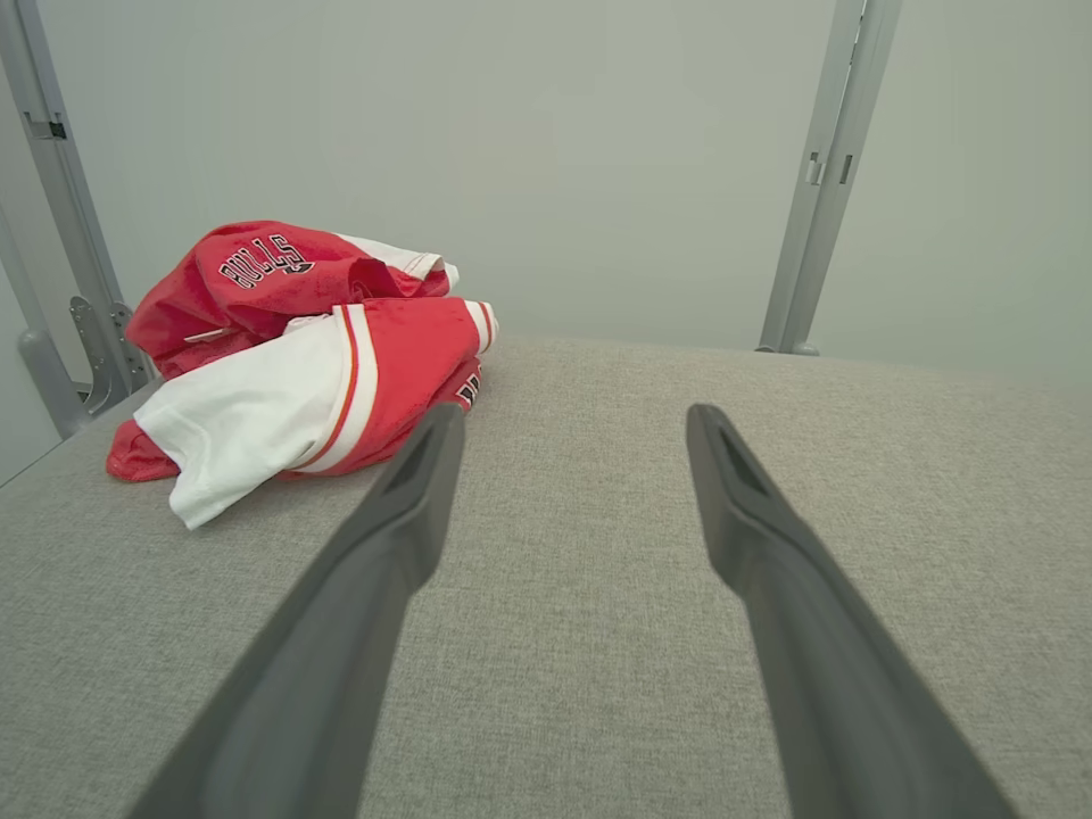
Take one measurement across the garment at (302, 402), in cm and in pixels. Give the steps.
True span ≈ 19.3 cm
Edge pixels: (164, 452), (496, 333)
Span in pixels = √((496 − 164)² + (452 − 333)²) = 353 px
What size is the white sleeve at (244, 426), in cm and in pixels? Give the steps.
True span ≈ 10.1 cm
Edge pixels: (171, 459), (346, 381)
Span in pixels = √((346 − 171)² + (459 − 381)²) = 192 px
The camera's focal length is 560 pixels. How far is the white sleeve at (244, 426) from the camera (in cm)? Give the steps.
Distance from the camera = focal length × true span / span in pixels = 560 × 10.1 / 192 = 29.5 cm
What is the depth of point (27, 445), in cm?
66.9
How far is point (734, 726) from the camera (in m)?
0.199
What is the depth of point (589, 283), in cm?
69.9
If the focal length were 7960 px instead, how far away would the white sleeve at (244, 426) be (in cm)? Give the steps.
Distance from the camera = focal length × true span / span in pixels = 7960 × 10.1 / 192 = 418.7 cm
